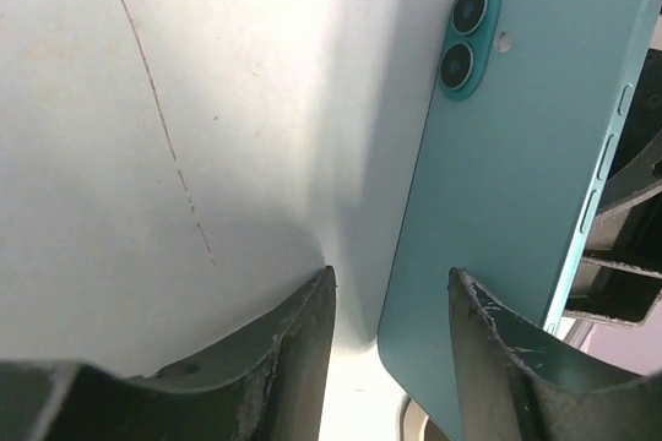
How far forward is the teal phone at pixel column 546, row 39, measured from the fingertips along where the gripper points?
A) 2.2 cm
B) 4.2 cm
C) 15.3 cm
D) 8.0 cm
B) 4.2 cm
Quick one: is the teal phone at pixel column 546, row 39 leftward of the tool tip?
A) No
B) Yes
A) No
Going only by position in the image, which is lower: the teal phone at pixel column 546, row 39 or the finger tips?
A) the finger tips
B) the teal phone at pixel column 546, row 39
A) the finger tips
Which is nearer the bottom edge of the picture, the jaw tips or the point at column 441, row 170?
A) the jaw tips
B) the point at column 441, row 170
A) the jaw tips
